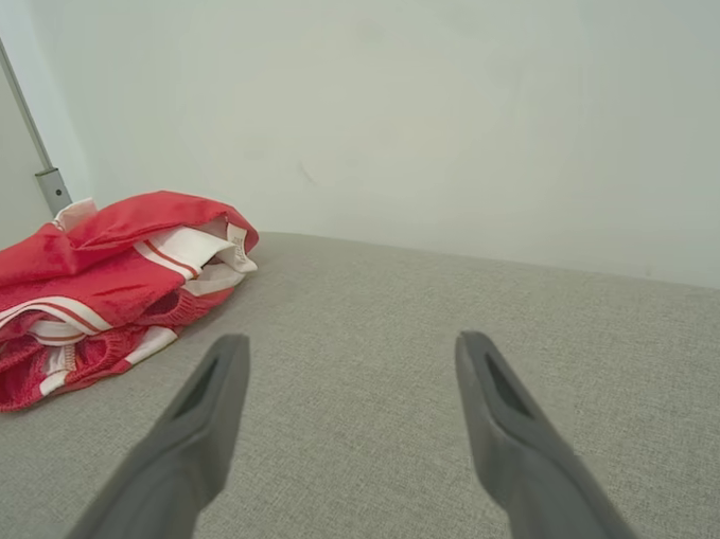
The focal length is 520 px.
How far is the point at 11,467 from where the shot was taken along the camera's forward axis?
0.293 m

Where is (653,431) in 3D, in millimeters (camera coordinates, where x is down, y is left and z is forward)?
(74, -133, 230)

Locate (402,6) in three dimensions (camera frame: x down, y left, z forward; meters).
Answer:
(-0.270, -0.044, 0.545)

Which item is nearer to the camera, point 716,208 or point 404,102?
point 716,208

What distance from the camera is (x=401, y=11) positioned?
54.6 cm

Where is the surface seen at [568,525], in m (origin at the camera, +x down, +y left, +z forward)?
(0.034, -0.028, 0.067)

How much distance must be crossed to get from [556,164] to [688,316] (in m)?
0.246

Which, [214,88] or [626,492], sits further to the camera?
[214,88]

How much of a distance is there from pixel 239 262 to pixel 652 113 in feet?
1.251

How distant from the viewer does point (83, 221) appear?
385 mm

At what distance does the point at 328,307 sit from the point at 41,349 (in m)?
0.198

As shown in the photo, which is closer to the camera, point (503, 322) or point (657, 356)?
point (657, 356)

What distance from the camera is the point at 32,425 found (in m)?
0.320

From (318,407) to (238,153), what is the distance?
1.859ft

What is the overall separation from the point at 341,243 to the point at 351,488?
31.4 centimetres

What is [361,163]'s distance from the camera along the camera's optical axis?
653 millimetres

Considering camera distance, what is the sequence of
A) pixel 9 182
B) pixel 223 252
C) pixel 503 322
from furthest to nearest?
pixel 9 182 > pixel 223 252 > pixel 503 322

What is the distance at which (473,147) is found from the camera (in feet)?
1.847

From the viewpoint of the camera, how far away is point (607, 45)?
45.3 centimetres

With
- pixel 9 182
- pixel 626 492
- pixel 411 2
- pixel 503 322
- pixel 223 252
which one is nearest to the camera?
pixel 626 492

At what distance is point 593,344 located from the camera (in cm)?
29.4

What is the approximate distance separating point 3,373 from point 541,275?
14.96 inches

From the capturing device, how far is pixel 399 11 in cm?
54.8
